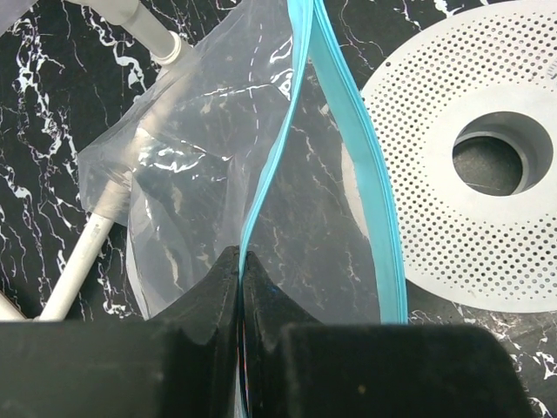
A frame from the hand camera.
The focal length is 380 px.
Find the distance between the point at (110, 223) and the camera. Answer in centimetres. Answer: approx. 39.7 centimetres
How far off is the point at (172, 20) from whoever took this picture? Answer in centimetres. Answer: approx. 41.3 centimetres
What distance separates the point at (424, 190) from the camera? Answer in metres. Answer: approx. 0.262 metres
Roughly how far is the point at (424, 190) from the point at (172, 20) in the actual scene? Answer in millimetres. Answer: approx. 330 millimetres
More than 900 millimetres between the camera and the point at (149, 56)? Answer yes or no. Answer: no
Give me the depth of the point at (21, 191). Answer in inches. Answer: approx. 18.2 inches
